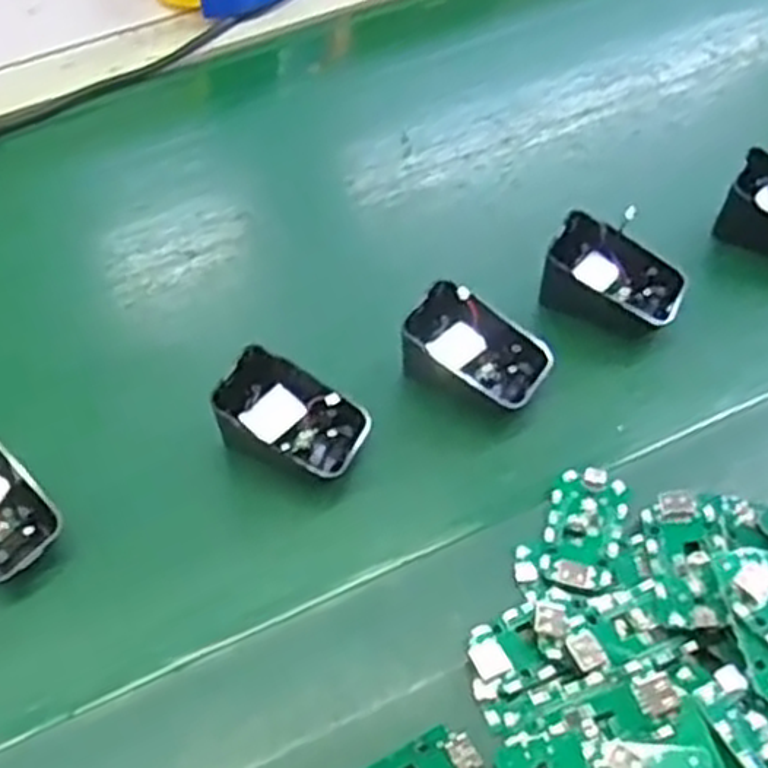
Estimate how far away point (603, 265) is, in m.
0.479
